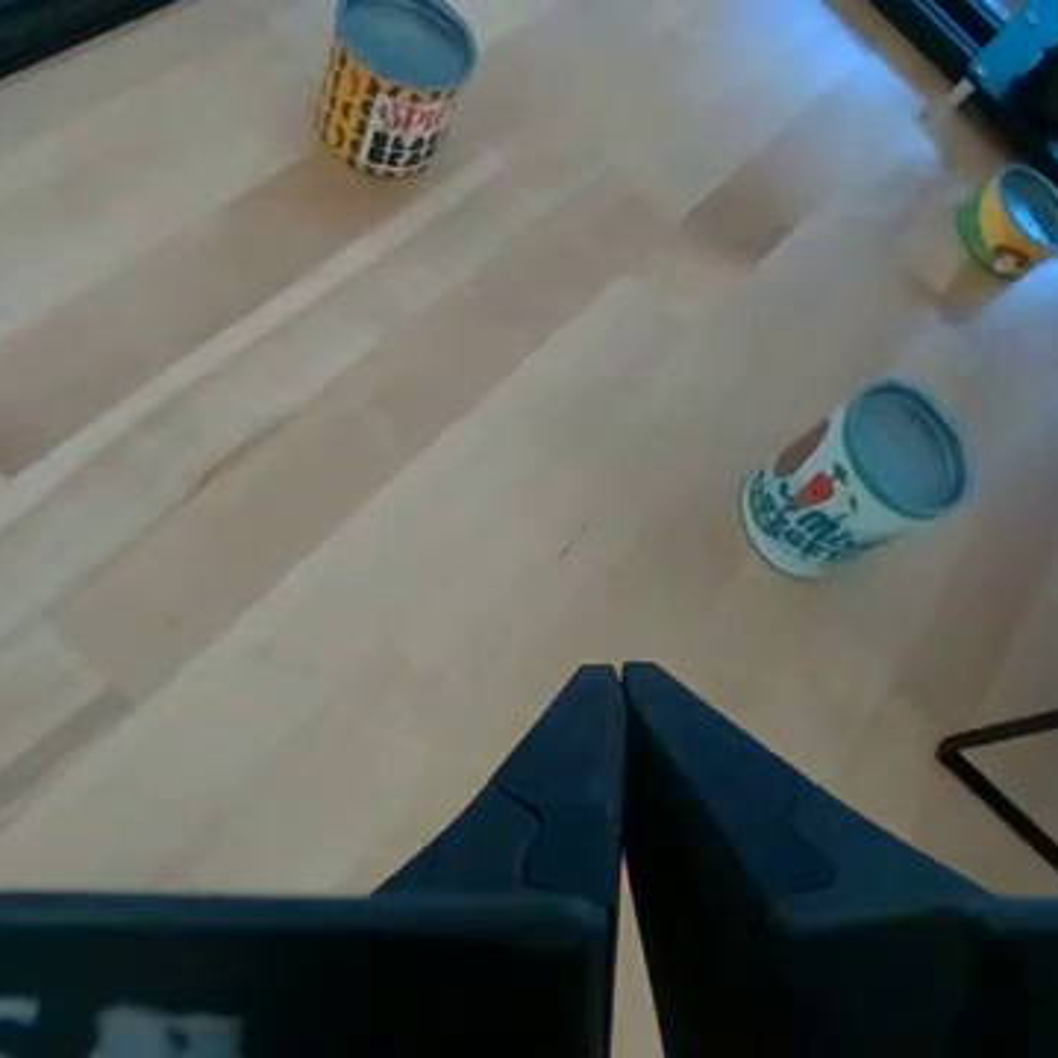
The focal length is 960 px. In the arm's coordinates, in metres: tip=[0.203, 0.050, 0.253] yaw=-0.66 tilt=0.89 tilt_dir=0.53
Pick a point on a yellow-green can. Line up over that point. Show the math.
Yellow-green can: pixel (404, 57)
Spot straight below the gripper: (235, 902)
Gap right in the picture ≈ 0.016 m
Gap up in the picture ≈ 0.343 m
Picture right, in the arm's axes = (cos(yaw), sin(yaw)) = (cos(-0.66), sin(-0.66)) = (0.790, -0.613)
Picture up, in the arm's axes = (-sin(yaw), cos(yaw)) = (0.613, 0.790)
Move = gap right × picture right + gap up × picture up = 0.016 × (0.790, -0.613) + 0.343 × (0.613, 0.790) = (0.223, 0.261) m
New position = tip + move = (0.203, 0.050) + (0.223, 0.261) = (0.426, 0.311) m
Distance to move = √(0.223² + 0.261²) = 0.343 m
Lined up to begin with (within 0.02 m)? 0.343 ≥ 0.02, so no
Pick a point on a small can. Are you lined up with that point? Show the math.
Small can: pixel (868, 480)
Spot straight below the gripper: (235, 902)
Gap right in the picture ≈ 0.222 m
Gap up in the picture ≈ 0.164 m
Picture right, in the arm's axes = (cos(yaw), sin(yaw)) = (cos(-0.66), sin(-0.66)) = (0.790, -0.613)
Picture up, in the arm's axes = (-sin(yaw), cos(yaw)) = (0.613, 0.790)
Move = gap right × picture right + gap up × picture up = 0.222 × (0.790, -0.613) + 0.164 × (0.613, 0.790) = (0.276, -0.007) m
New position = tip + move = (0.203, 0.050) + (0.276, -0.007) = (0.479, 0.043) m
Distance to move = √(0.276² + (-0.007)²) = 0.276 m
Lined up (within 0.02 m)? 0.276 ≥ 0.02, so no
